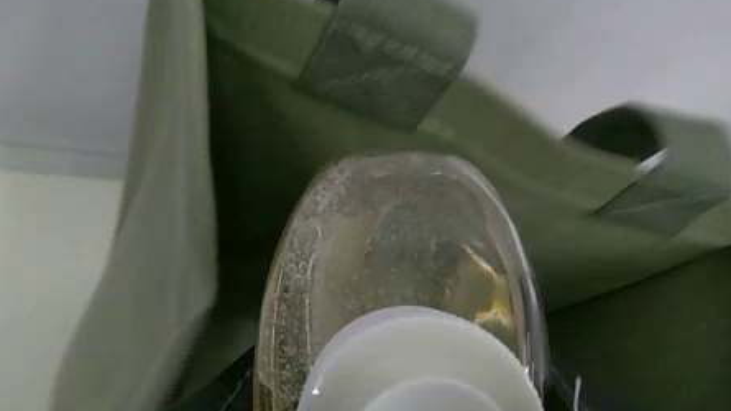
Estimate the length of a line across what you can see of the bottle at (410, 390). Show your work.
Real span ≈ 4.9 cm
Opposite edges: (255, 390), (541, 390)
Span in the image = 541 − 255 = 286 px
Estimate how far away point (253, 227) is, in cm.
24.9
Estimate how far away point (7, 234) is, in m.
0.392
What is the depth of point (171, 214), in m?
0.155
